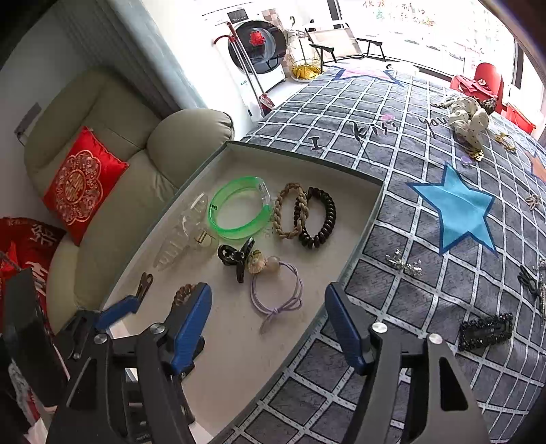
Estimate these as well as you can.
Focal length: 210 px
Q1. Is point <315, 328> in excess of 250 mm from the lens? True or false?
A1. false

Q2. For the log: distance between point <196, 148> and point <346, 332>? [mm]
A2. 526 mm

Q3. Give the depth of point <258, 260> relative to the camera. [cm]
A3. 18.6 cm

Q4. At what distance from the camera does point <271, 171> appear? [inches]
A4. 9.4 in

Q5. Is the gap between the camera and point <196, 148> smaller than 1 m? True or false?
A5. true

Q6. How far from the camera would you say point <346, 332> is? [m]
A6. 0.078 m

